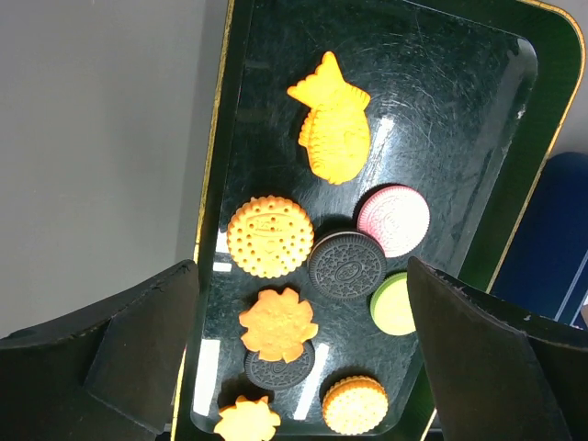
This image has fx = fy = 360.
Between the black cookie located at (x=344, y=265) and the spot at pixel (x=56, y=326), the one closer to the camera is the spot at pixel (x=56, y=326).
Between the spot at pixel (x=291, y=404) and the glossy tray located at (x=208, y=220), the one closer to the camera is the glossy tray located at (x=208, y=220).
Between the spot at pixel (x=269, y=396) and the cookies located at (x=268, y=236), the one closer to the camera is the cookies located at (x=268, y=236).
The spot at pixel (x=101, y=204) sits 19.2 cm from the camera.
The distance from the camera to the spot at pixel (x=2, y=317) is 20.5 cm.
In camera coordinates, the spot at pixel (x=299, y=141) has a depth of 18.6 cm.
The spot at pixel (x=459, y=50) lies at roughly 19.1 cm from the camera.
